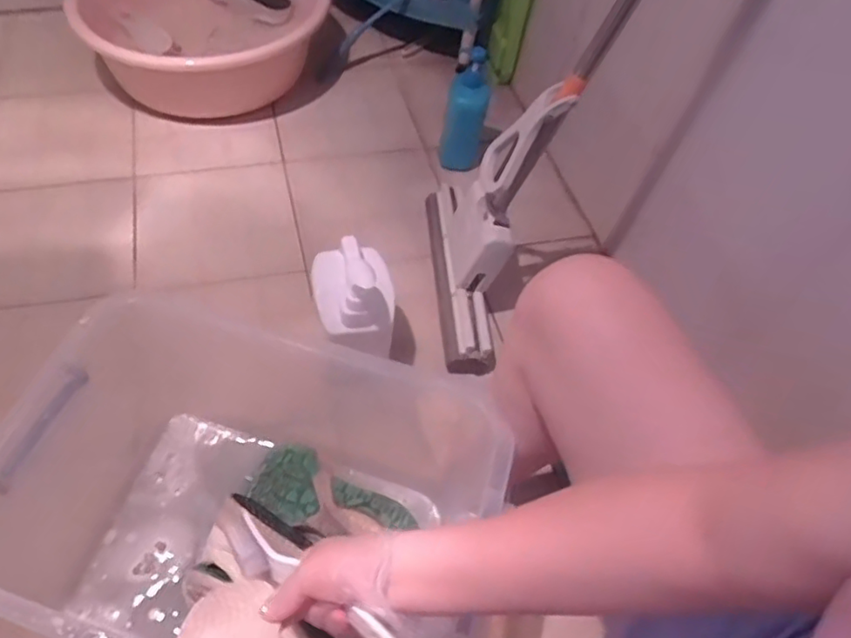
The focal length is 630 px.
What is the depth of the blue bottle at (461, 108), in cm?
122.5
